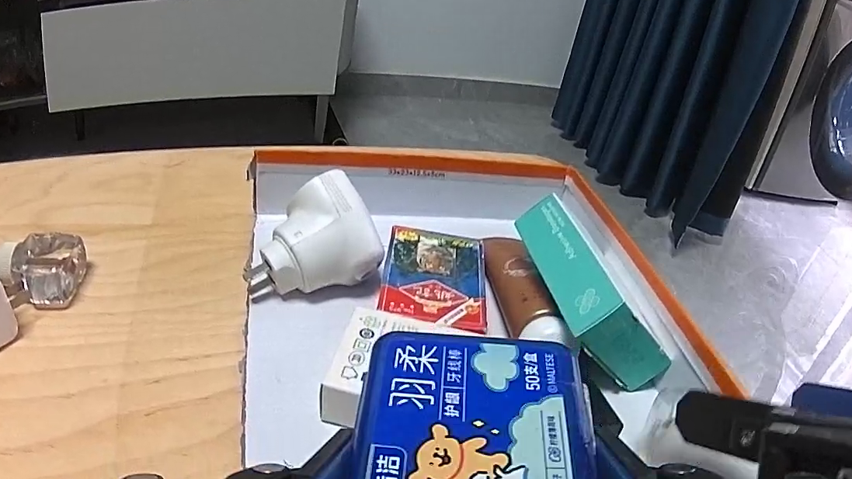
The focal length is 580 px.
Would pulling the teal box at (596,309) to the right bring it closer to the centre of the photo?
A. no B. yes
A
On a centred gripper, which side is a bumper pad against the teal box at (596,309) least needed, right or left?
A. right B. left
B
